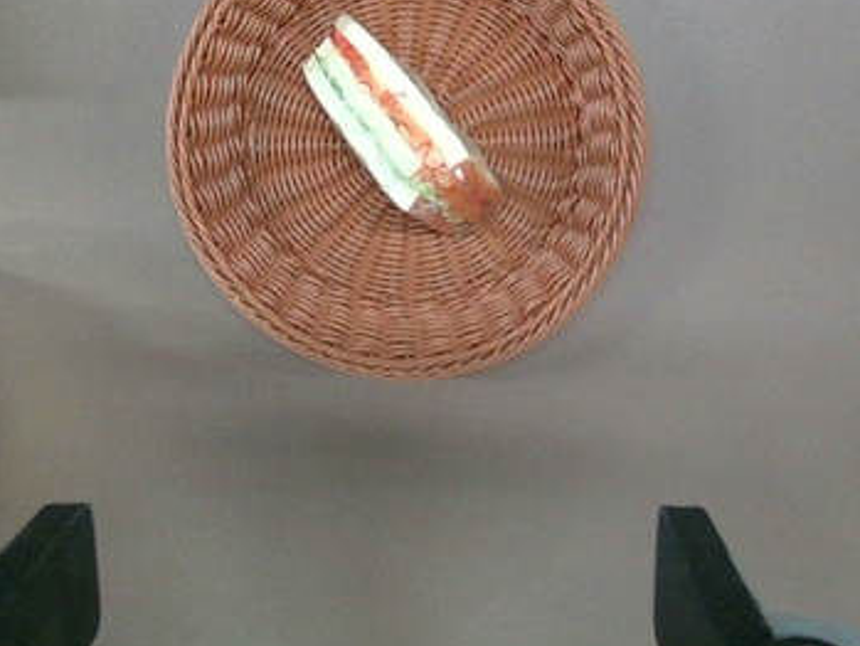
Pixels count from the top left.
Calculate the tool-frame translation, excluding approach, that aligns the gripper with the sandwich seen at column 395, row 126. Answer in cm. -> left by 1.9; up by 3.9
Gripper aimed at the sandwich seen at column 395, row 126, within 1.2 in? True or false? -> false
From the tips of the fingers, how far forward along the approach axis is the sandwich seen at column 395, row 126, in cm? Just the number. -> 37.7
